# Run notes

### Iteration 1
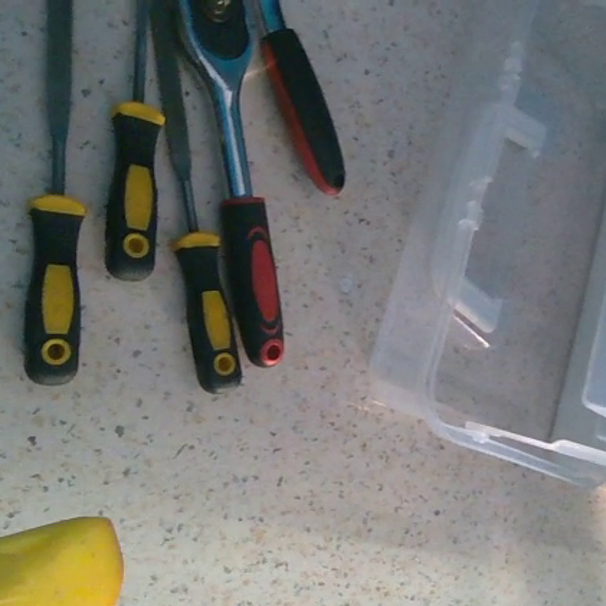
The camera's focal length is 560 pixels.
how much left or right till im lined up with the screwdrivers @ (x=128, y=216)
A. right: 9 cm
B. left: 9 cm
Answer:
B. left: 9 cm
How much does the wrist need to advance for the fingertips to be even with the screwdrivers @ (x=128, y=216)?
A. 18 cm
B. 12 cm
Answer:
B. 12 cm

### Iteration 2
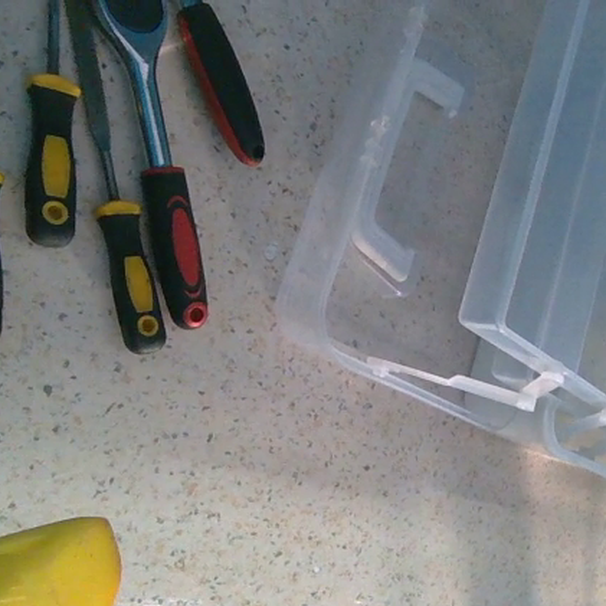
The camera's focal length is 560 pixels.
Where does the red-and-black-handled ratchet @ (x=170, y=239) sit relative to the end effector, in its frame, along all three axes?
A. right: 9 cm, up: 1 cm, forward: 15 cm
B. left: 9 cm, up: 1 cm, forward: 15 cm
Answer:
B. left: 9 cm, up: 1 cm, forward: 15 cm

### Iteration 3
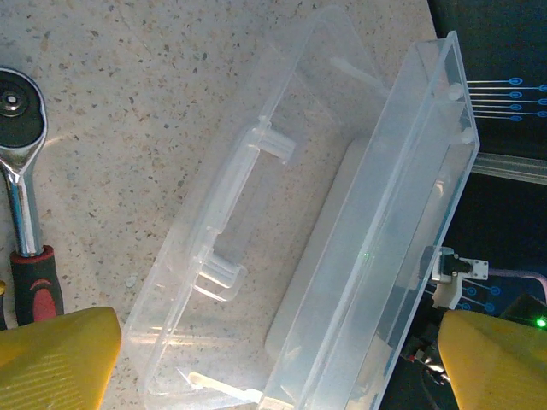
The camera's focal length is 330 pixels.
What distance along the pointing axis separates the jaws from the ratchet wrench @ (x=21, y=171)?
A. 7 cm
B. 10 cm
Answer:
A. 7 cm

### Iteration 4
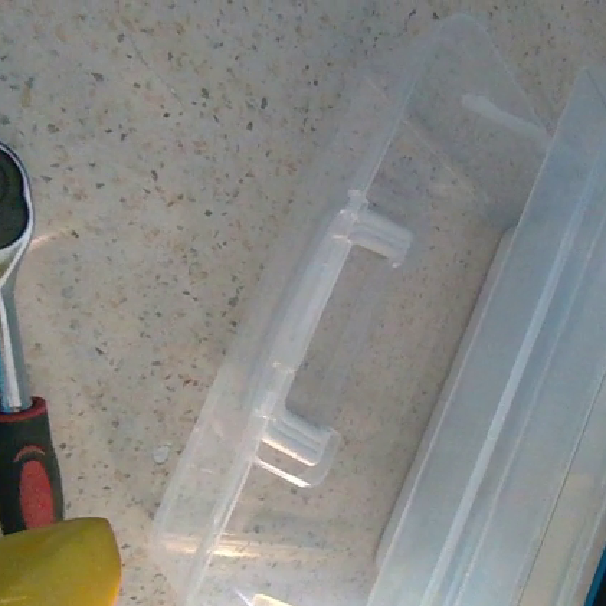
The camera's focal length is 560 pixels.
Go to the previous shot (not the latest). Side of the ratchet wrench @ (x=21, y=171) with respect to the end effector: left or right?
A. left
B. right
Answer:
A. left
